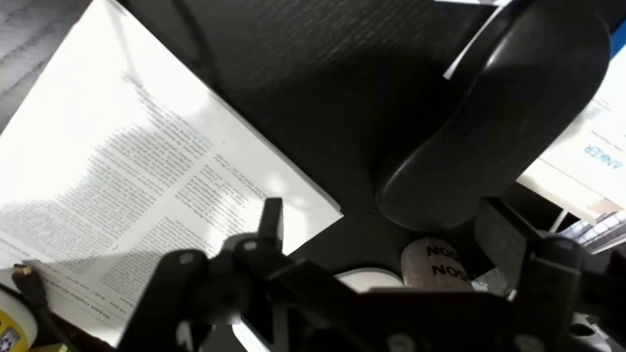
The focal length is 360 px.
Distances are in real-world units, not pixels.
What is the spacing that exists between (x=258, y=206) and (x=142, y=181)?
93 mm

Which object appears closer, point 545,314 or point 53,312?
point 545,314

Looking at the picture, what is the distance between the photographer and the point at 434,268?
0.27 m

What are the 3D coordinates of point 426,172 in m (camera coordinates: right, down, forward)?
(0.072, -0.003, 0.232)

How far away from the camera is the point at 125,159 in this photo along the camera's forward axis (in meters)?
0.27

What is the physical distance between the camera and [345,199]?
0.29m

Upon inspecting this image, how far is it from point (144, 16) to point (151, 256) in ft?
0.66

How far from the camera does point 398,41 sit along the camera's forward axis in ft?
0.77

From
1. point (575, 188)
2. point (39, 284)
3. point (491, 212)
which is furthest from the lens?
point (39, 284)

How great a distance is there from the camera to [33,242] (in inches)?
12.23

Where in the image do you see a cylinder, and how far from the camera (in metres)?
(433,269), 0.274 metres

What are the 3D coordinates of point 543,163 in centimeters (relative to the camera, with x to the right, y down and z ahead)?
(15.9, -1.0, 25.1)

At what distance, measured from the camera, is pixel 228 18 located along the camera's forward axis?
0.23 meters

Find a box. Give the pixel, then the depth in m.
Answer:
(597,135), 0.238 m

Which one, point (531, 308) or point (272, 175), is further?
point (272, 175)

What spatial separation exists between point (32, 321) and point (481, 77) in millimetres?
448

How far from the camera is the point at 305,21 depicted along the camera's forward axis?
226mm

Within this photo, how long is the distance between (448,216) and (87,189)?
0.28m

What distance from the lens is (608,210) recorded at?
0.27m
